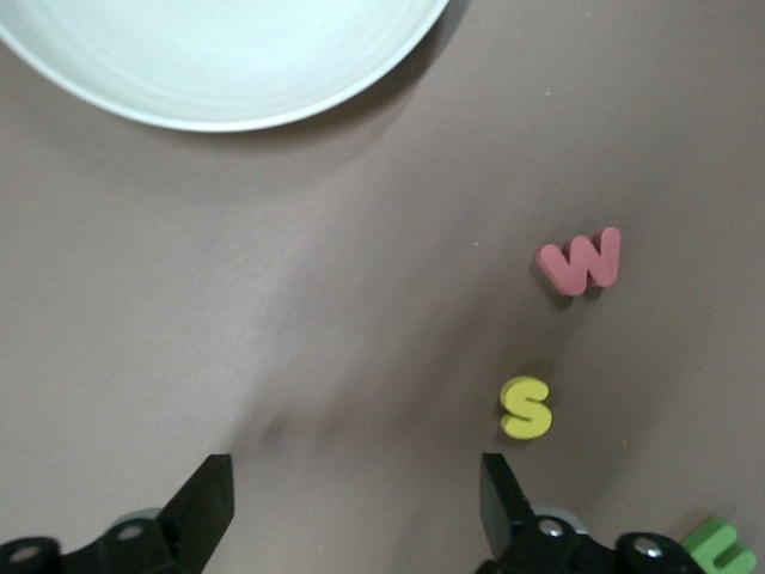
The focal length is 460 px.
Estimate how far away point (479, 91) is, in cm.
19.8
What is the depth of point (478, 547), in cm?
19.9
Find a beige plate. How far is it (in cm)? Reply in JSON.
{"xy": [228, 60], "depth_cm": 18.2}
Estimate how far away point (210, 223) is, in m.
0.192
